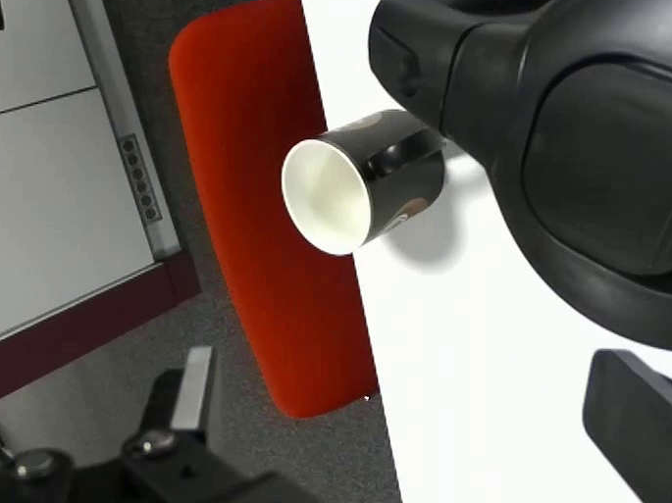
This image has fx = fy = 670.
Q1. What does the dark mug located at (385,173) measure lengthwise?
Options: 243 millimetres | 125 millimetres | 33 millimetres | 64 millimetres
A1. 125 millimetres

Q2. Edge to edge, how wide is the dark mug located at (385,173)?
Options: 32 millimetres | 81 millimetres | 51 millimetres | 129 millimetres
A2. 81 millimetres

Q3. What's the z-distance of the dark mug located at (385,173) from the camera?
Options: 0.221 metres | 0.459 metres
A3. 0.459 metres

